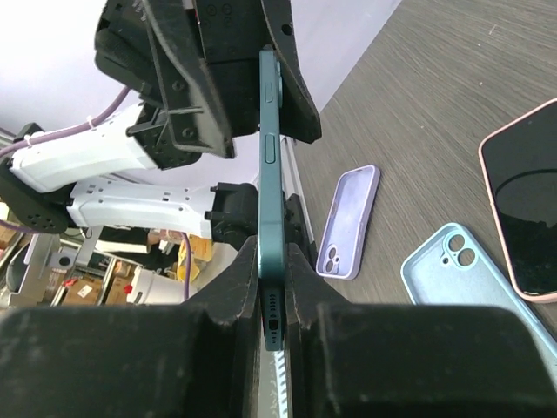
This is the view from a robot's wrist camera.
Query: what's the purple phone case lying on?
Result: a grey wood-grain tabletop
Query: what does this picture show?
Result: A wrist-camera view of a gripper holding a teal phone edge-on above a table with phone cases and another phone, with a second robot arm nearby.
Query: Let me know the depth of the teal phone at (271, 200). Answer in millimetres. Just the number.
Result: 112
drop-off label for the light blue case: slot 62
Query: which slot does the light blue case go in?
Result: The light blue case goes in slot 62.
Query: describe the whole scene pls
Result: A dark gripper holds a thin teal phone over a grey wood-grain table, where a purple case, a light blue case and a pink-edged phone with a dark screen are lying. Another robot arm with white links and black joints reaches in from the left. Behind it is a white surface and a cluttered area with cardboard boxes.
